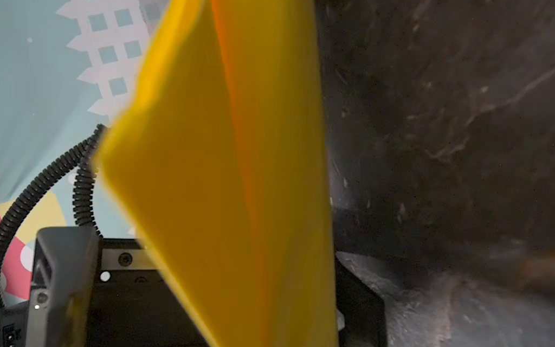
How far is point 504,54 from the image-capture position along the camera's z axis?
0.233ft

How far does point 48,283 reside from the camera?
4.85 inches

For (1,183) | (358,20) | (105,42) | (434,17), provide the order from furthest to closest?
(105,42) > (1,183) > (358,20) > (434,17)

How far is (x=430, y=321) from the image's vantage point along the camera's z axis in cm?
11.4

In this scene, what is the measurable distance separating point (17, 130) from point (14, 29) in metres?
0.18

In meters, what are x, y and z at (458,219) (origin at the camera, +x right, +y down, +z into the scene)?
(0.045, 0.011, 0.091)

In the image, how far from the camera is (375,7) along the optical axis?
9.9 cm

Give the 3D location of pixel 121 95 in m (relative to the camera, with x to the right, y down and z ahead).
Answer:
(-0.317, -0.146, 0.739)

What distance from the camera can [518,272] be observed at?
80 mm

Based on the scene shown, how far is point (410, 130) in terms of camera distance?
0.327 feet

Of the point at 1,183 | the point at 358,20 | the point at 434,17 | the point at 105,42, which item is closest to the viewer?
the point at 434,17

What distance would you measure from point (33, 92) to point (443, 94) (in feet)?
2.62

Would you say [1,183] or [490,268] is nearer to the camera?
[490,268]

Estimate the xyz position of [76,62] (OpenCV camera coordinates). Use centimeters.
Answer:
(-39.7, -20.2, 71.8)

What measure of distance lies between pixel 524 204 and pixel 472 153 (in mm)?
15

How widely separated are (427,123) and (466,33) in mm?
22

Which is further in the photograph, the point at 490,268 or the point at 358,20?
the point at 358,20

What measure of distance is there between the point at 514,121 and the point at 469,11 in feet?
0.07

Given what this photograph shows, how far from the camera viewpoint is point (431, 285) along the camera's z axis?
108mm

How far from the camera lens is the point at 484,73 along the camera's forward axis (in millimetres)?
76

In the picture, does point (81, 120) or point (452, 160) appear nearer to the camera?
point (452, 160)

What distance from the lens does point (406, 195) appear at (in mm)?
108

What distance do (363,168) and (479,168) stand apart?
4.6 cm
